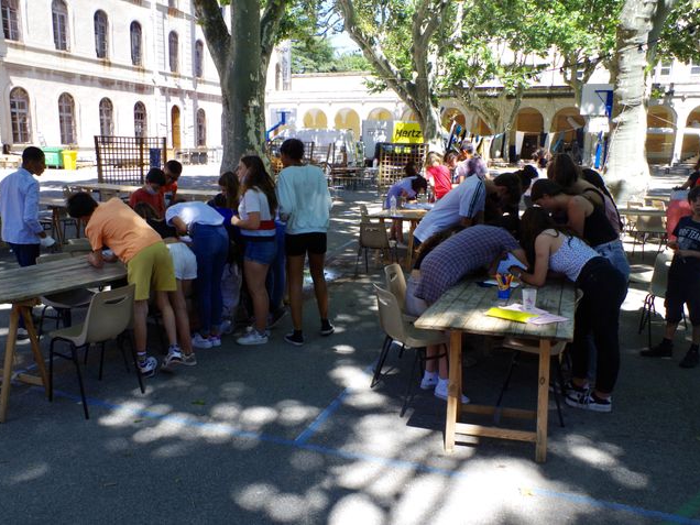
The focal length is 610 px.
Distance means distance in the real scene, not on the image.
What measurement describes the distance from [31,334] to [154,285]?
894mm

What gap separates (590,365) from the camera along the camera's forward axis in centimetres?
447

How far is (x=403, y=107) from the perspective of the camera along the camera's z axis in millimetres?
43538

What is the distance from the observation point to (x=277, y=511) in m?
3.05

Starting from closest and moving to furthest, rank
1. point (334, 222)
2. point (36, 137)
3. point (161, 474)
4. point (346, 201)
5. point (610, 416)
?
point (161, 474), point (610, 416), point (334, 222), point (346, 201), point (36, 137)

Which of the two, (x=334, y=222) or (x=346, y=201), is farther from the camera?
(x=346, y=201)

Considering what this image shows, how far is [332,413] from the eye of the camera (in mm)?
4151

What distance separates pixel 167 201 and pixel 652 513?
7.10 m

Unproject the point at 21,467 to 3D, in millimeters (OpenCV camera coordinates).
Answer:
(-1823, 1136, 3353)

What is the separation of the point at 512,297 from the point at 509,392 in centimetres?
88

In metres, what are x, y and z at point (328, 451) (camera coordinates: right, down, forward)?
(-0.13, 1.12, 3.63)

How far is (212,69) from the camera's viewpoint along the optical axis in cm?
4014

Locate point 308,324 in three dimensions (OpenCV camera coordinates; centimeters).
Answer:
(-42, 62, 614)

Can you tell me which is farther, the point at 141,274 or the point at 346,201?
the point at 346,201

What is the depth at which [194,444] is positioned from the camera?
3.68 meters

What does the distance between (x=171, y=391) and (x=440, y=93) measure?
104ft

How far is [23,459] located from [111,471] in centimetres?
55

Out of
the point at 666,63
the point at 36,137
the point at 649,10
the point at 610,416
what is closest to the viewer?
the point at 610,416

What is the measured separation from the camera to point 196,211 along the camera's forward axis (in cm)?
503

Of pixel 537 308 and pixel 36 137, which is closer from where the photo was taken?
pixel 537 308

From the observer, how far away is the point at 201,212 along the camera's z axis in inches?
198

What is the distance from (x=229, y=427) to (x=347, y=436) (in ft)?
2.49

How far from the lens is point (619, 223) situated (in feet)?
16.9
